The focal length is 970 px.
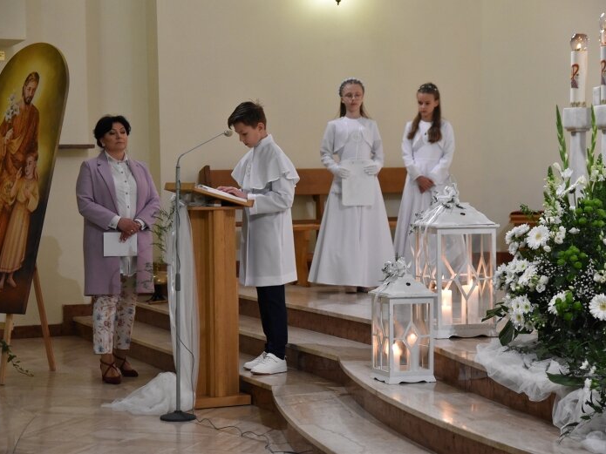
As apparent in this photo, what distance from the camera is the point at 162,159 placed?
26.3ft

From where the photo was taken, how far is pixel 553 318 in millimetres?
3804

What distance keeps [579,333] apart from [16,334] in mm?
5272

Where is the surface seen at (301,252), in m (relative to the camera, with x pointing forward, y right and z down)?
(7.67, -0.01, 0.20)

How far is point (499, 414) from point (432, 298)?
2.45ft

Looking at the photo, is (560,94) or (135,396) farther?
(560,94)

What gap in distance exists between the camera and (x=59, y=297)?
7851 millimetres

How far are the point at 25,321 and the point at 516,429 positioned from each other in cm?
520

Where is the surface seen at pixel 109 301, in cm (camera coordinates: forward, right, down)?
(583, -117, 45)

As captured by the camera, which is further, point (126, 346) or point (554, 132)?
point (554, 132)

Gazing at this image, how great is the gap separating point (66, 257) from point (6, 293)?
200cm

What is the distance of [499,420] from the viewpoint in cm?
370

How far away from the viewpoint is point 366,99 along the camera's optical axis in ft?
28.6

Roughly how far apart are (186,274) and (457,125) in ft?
14.9

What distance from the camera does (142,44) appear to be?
8.23 meters

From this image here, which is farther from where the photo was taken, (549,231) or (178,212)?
(178,212)

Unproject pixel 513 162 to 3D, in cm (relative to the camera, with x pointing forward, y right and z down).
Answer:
(903, 195, -60)

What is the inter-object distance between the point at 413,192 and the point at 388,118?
179cm

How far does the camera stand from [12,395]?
222 inches

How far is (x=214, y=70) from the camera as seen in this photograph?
324 inches

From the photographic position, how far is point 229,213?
5.19 m

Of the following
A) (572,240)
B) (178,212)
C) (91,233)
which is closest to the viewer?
(572,240)

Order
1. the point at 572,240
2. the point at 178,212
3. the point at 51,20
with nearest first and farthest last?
1. the point at 572,240
2. the point at 178,212
3. the point at 51,20
